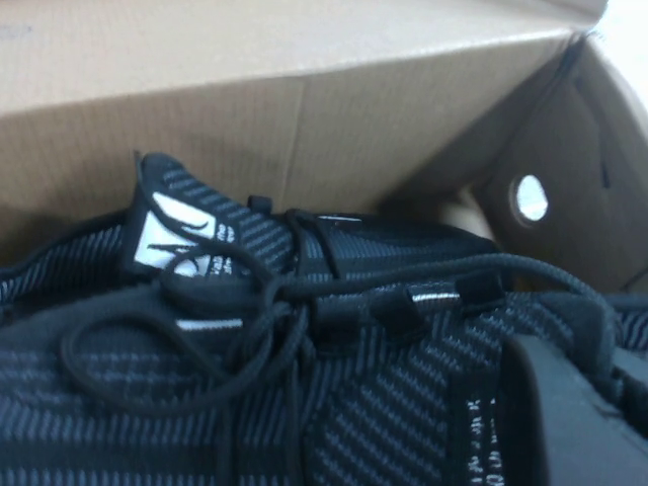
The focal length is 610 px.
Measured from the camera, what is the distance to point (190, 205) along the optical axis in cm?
22.4

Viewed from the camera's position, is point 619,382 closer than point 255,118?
Yes

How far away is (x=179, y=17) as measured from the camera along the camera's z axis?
29.9 centimetres

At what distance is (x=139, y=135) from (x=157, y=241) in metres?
0.05

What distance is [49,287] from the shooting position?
0.24 meters

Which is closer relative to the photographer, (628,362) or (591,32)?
(628,362)

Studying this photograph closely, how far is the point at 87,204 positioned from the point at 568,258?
0.23 metres

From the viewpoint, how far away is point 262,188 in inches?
11.60

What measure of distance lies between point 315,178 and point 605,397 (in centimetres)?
23.0

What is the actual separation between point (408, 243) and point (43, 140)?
0.17m

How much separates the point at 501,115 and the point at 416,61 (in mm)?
73

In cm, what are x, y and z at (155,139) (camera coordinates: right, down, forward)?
(-6.5, -4.6, 24.2)

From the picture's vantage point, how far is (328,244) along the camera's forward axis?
274 millimetres

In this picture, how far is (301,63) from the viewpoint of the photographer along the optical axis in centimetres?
24.9

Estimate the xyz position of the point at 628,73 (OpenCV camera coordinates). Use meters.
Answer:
(0.131, -0.078, 0.264)

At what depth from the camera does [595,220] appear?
29.4 centimetres

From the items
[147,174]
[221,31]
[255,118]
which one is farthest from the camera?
[221,31]

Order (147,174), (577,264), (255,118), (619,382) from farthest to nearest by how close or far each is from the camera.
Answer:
(577,264) > (255,118) > (147,174) > (619,382)

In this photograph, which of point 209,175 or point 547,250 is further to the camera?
point 547,250

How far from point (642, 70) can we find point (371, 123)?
11.8 cm

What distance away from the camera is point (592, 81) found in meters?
0.28

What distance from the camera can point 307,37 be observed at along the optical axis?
10.70 inches

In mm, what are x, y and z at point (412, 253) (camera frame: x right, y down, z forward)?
(44, -2, 292)
